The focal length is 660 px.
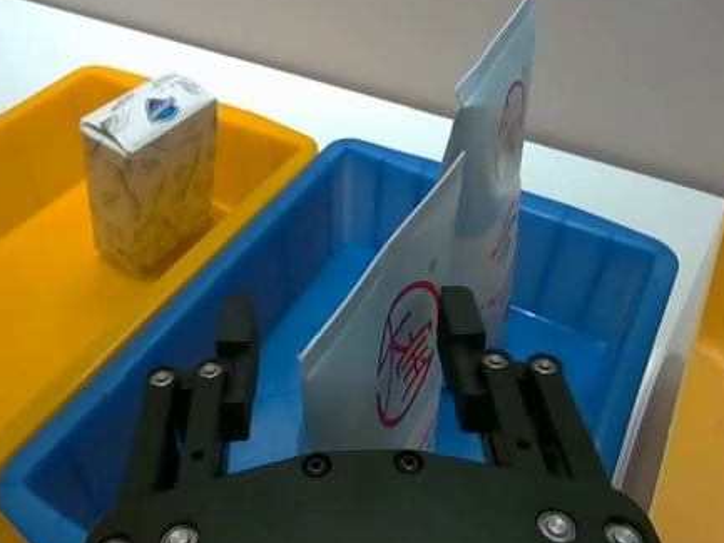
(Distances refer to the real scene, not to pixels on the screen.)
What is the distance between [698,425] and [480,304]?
0.130 meters

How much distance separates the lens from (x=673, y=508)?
0.917 ft

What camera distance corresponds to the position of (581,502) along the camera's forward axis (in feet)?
0.363

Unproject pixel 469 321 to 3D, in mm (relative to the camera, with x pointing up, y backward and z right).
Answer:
(-12, -162, 26)

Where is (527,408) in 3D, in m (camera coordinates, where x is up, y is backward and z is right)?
(-0.030, -0.148, 0.036)

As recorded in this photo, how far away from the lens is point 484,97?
190 mm

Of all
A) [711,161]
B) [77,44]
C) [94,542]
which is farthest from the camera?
[77,44]

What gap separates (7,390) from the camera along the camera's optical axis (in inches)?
12.04

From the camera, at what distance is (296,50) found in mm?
519

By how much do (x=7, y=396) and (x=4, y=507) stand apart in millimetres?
119

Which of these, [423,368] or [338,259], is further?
[338,259]

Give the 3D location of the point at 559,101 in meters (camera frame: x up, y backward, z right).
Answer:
(0.117, -0.450, 0.134)

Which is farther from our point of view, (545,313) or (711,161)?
(711,161)

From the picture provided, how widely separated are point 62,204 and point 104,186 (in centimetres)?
10.1

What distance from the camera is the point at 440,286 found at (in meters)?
0.175

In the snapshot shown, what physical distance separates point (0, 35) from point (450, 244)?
0.554 m

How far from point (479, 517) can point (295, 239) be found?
232 mm

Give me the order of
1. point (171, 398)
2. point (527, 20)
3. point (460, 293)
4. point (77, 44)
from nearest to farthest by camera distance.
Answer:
point (171, 398) → point (460, 293) → point (527, 20) → point (77, 44)

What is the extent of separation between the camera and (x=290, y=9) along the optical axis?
1.630 feet

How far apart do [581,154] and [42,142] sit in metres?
0.355

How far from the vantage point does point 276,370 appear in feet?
1.057

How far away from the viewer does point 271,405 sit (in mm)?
309

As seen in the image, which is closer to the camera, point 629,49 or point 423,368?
point 423,368
